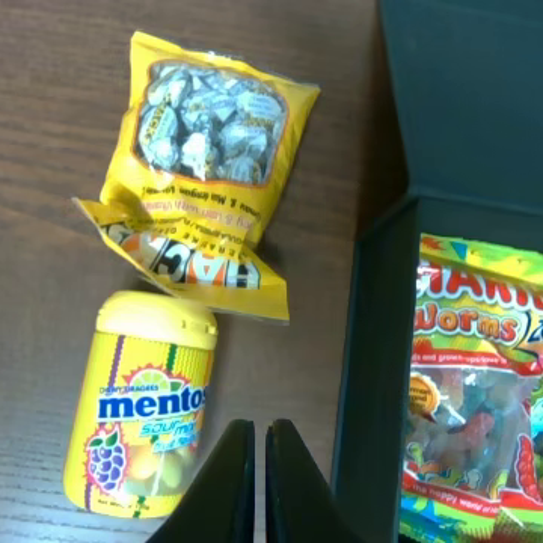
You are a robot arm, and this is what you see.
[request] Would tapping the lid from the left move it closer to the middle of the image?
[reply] yes
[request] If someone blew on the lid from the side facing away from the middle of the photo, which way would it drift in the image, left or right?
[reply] right
